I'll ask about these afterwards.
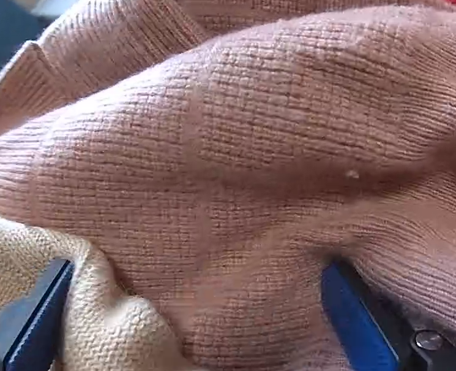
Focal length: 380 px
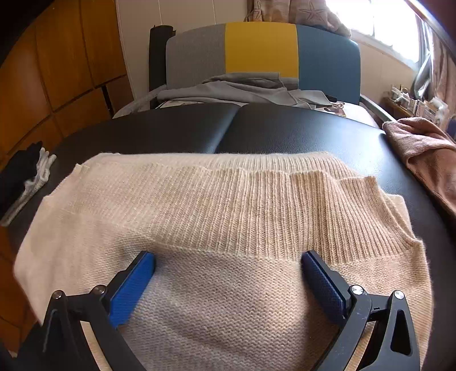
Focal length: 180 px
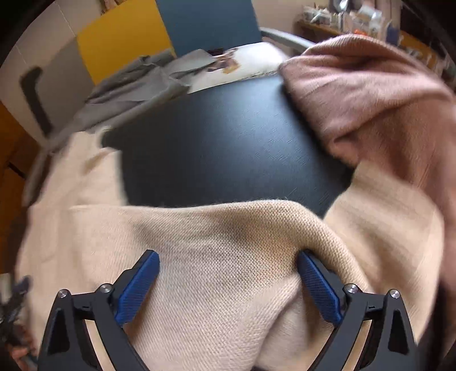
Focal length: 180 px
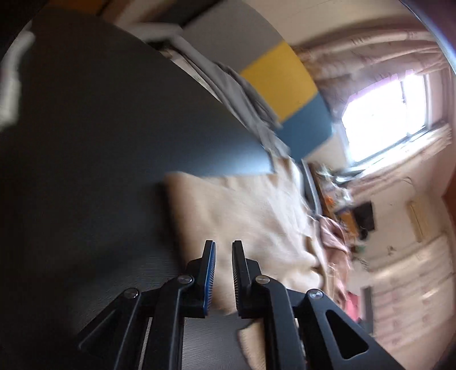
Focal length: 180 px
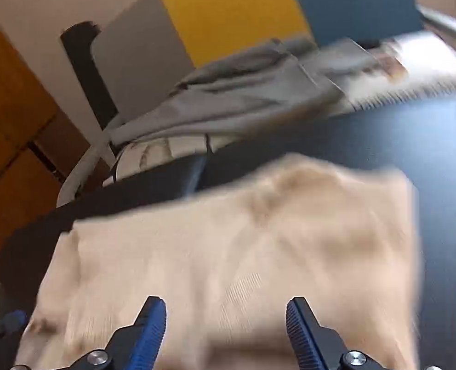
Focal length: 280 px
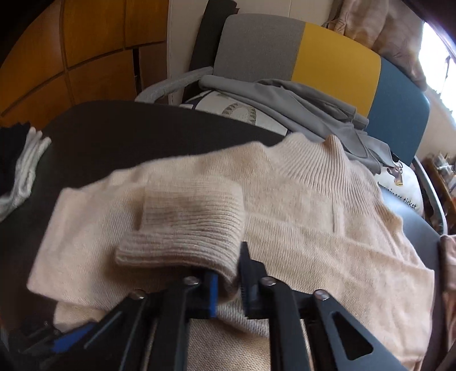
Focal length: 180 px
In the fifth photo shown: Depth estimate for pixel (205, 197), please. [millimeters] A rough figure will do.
Depth: 317 mm.
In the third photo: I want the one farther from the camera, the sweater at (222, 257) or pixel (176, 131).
The more distant is pixel (176, 131).
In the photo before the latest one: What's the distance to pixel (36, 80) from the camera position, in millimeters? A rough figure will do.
1224 mm.
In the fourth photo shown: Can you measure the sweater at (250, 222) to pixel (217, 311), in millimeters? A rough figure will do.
My estimate is 127 mm.
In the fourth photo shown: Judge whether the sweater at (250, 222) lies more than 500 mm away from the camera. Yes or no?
No
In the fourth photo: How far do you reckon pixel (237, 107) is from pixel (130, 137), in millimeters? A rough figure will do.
Estimated: 589 mm.
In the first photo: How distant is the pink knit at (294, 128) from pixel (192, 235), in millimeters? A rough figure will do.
They're about 41 mm apart.
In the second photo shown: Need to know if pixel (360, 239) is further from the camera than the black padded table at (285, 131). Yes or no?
No
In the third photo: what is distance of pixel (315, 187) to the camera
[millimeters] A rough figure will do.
137 mm or so.
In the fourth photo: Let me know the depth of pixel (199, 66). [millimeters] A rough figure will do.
530 mm, roughly.
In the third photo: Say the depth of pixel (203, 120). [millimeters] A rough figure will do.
Approximately 201 mm.
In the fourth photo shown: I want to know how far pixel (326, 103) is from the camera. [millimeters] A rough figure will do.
Close to 873 mm.
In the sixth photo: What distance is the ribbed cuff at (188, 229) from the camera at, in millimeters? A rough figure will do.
104 mm.
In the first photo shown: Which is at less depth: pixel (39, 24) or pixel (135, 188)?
It's pixel (135, 188).
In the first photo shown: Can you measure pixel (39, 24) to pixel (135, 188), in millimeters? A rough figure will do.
Around 864 mm, point to point.
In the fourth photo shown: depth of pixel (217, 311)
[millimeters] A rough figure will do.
Somewhere near 158 mm.
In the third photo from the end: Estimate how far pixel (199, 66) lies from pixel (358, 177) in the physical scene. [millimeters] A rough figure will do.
Somewhere around 1820 mm.
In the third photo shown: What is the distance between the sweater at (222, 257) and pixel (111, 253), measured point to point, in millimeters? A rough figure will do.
~89 mm
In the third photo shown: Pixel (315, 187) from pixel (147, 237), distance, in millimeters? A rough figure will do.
142 mm
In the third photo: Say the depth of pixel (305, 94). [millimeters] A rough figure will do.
I'd estimate 155 mm.
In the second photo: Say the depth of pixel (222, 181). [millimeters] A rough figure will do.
Close to 145 mm.
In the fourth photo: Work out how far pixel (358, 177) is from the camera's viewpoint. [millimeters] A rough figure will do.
1465 mm or so.
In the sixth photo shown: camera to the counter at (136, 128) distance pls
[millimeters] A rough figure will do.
It's roughly 270 mm from the lens.
